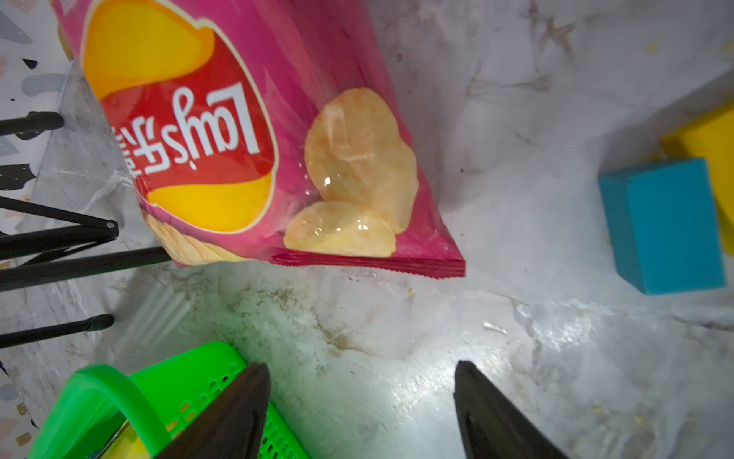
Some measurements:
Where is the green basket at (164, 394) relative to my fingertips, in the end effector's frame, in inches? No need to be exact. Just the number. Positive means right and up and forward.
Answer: -6, -4, 2
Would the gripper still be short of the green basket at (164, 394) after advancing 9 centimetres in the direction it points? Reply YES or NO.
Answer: NO
